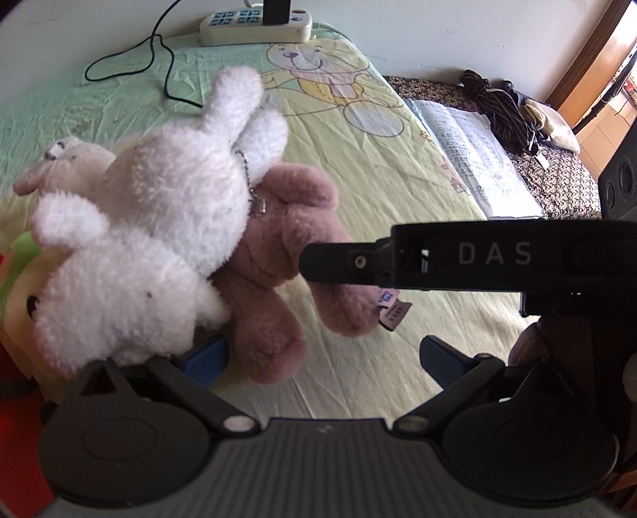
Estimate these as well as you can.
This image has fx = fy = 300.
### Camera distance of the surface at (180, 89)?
It's 0.265 metres away.

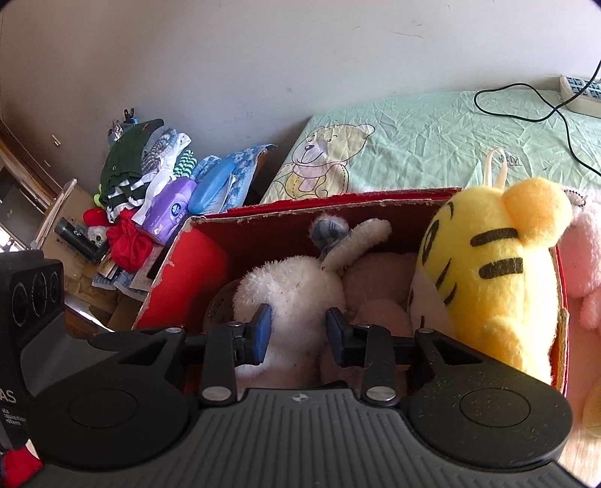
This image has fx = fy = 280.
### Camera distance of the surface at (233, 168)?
It's 0.600 metres away.

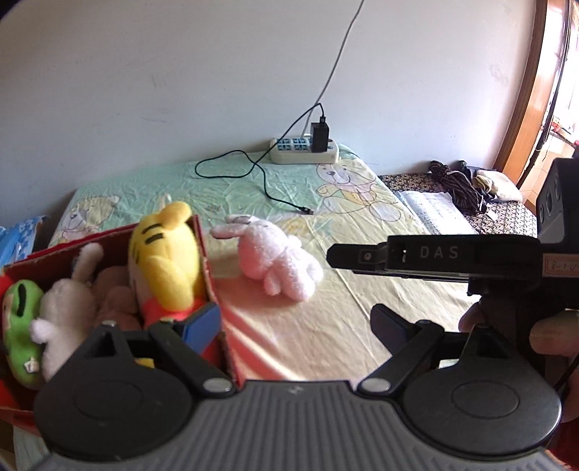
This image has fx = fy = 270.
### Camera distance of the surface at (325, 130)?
It's 0.579 metres away.

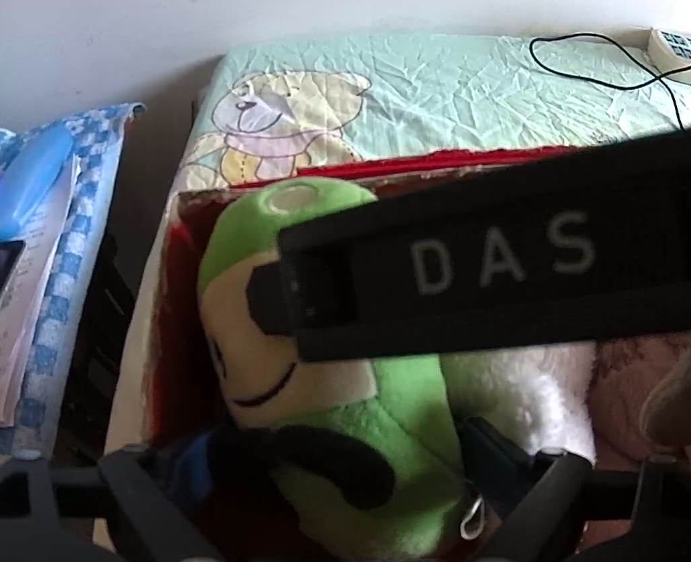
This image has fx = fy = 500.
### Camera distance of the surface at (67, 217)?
It's 0.399 metres away.

